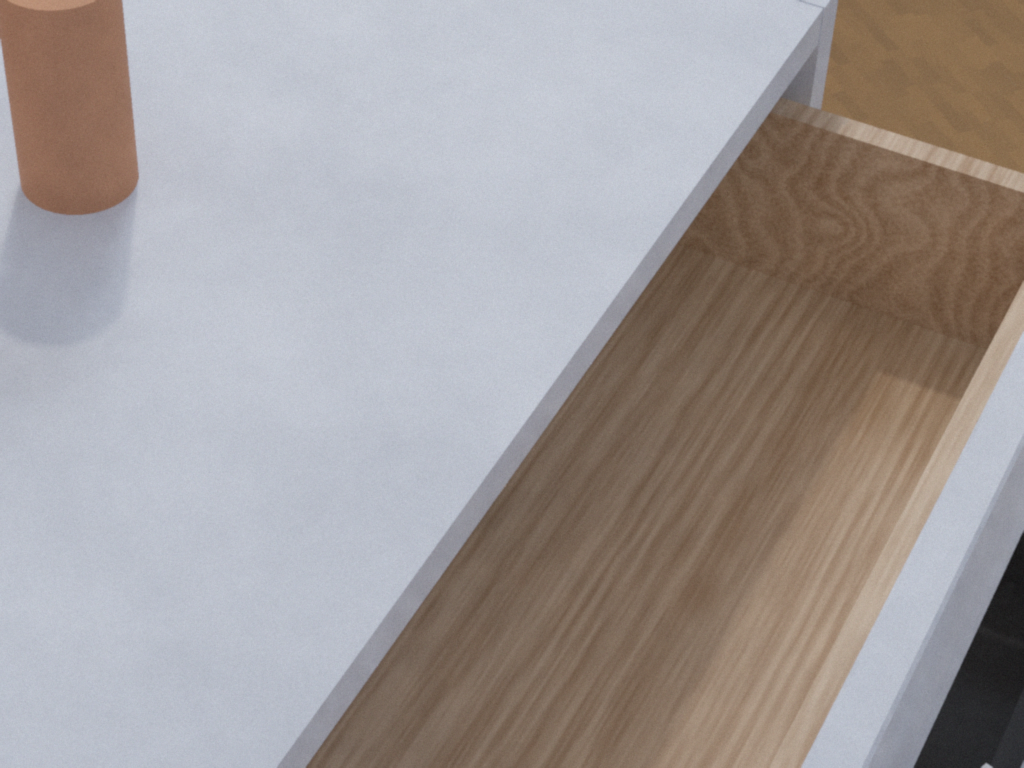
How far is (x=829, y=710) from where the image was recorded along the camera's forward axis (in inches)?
19.55

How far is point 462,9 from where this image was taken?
63.5 cm

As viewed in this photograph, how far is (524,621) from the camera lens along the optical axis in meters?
0.588

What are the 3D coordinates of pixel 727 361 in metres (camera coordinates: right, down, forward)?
(0.062, -0.006, 0.661)

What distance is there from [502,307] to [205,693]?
13.2 centimetres

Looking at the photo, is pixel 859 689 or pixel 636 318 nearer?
pixel 859 689

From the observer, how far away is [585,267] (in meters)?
0.558

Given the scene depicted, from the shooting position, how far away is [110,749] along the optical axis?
448 mm

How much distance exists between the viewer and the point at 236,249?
0.558m

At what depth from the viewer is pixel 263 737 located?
452mm

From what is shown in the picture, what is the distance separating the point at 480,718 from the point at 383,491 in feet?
0.290

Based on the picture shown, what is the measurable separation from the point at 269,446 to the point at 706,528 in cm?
15.0

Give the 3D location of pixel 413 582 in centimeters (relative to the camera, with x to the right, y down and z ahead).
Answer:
(-2.1, 4.2, 48.5)

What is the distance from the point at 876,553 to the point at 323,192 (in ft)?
0.568

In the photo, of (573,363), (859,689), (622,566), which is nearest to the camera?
(859,689)

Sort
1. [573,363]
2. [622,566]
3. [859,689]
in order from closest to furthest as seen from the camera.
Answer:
[859,689]
[573,363]
[622,566]

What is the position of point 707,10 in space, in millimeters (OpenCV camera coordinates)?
(54, -103, 639)

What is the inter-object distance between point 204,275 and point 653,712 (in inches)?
6.00

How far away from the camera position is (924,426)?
0.645 m

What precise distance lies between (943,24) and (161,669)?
2571mm

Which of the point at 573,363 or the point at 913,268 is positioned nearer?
the point at 573,363

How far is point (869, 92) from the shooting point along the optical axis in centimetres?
279.7

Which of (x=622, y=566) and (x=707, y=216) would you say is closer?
(x=622, y=566)
